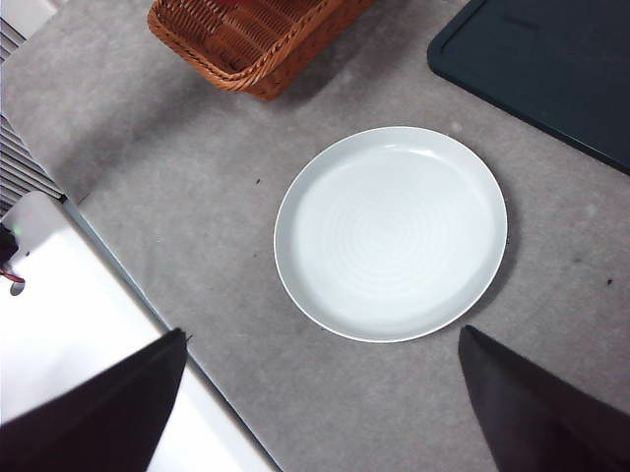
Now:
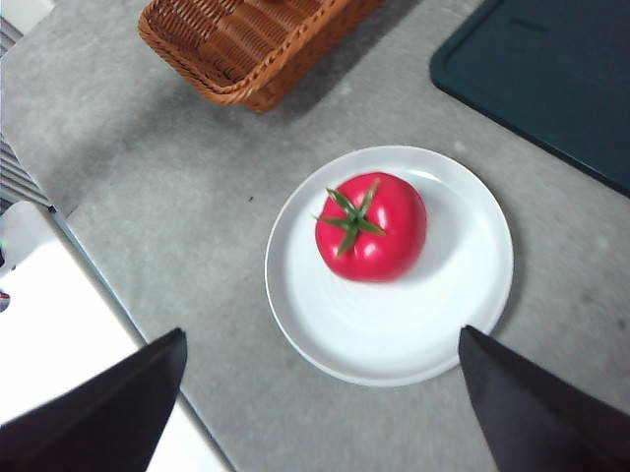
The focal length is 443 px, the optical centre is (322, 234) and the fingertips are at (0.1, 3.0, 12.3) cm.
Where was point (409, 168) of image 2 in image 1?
[408, 147]
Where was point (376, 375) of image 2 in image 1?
[381, 336]
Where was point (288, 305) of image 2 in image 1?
[297, 277]
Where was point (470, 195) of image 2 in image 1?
[467, 170]
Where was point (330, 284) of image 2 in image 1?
[336, 257]
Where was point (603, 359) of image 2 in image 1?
[594, 314]
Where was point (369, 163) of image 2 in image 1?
[370, 144]
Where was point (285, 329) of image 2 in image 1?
[295, 298]
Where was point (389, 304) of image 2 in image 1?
[390, 274]
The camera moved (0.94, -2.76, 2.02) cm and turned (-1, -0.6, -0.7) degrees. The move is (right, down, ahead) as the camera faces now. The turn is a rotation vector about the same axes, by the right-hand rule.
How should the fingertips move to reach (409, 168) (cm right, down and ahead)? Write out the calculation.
In image 1: (408, 147)
Lens distortion: small
Corrected for the turn = (408, 147) rotated by (1, 0.6, 0.7) degrees = (414, 140)
Disparity in y = 140 - 168 = -28 px
Pixels from centre = 140 - 234 = -94 px
Depth = (focal length × move down - pixels from centre × move ahead) / disparity = (443 × (-2.76) - (-94) × 2.02) / (-28) = (-1222.68 - (-189.88)) / (-28) = -1032.8 / (-28) = 36.9 cm
Right of the camera = (x - centre x) × depth / focal length = (409 - 322) × 36.9 / 443 = 7.2 cm
Down from the camera = (y - centre y) × depth / focal length = (168 - 234) × 36.9 / 443 = -5.5 cm
Offset = (right, down, depth) - fingertips = (7.2, -5.5, 36.9) - (0.1, 3.0, 12.3) = (7.1, -8.5, 24.6) cm
Would closing now pinch that exact spot? no
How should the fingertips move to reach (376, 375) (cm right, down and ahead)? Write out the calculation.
In image 1: (381, 336)
Lens distortion: small
Corrected for the turn = (381, 336) rotated by (1, 0.6, 0.7) degrees = (384, 329)
Disparity in y = 329 - 375 = -46 px
Pixels from centre = 329 - 234 = 95 px
Depth = (focal length × move down - pixels from centre × move ahead) / disparity = (443 × (-2.76) - 95 × 2.02) / (-46) = (-1222.68 - 191.9) / (-46) = -1414.58 / (-46) = 30.8 cm
Right of the camera = (x - centre x) × depth / focal length = (376 - 322) × 30.8 / 443 = 3.8 cm
Down from the camera = (y - centre y) × depth / focal length = (375 - 234) × 30.8 / 443 = 9.8 cm
Offset = (right, down, depth) - fingertips = (3.8, 9.8, 30.8) - (0.1, 3.0, 12.3) = (3.7, 6.8, 18.5) cm
Would closing now pinch that exact spot? no
